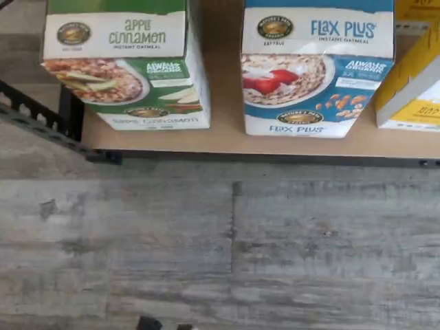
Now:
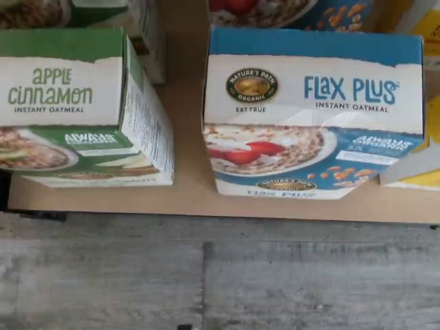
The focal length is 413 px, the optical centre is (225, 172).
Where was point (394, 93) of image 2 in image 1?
[373, 31]
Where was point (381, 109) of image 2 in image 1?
[364, 41]
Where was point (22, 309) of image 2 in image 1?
[86, 235]
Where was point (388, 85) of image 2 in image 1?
[369, 25]
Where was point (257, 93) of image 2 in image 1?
[278, 32]
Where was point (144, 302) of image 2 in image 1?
[185, 229]
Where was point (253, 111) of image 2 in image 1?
[275, 44]
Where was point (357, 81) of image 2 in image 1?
[348, 23]
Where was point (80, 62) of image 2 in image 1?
[157, 15]
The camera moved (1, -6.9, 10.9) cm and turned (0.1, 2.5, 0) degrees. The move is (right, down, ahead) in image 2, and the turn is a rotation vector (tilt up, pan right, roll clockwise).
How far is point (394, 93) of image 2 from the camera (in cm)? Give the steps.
Match in image 1: (373, 31)
Lens distortion: small
Without the rotation = (373, 31) rotated by (-0.1, -2.5, 0) degrees = (353, 34)
Disparity in y = 34 - 93 = -59 px
Pixels from centre = 34 - 172 = -138 px
Depth = (focal length · move down - pixels from centre · move ahead) / disparity = (413 · (-6.9) - (-138) · 10.9) / (-59) = (-2849.7 - (-1504.2)) / (-59) = -1345.5 / (-59) = 22.8 cm
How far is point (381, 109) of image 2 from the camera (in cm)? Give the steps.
Match in image 1: (364, 41)
Lens distortion: small
Without the rotation = (364, 41) rotated by (-0.1, -2.5, 0) degrees = (344, 44)
Disparity in y = 44 - 109 = -65 px
Pixels from centre = 44 - 172 = -128 px
Depth = (focal length · move down - pixels from centre · move ahead) / disparity = (413 · (-6.9) - (-128) · 10.9) / (-65) = (-2849.7 - (-1395.2)) / (-65) = -1454.5 / (-65) = 22.4 cm
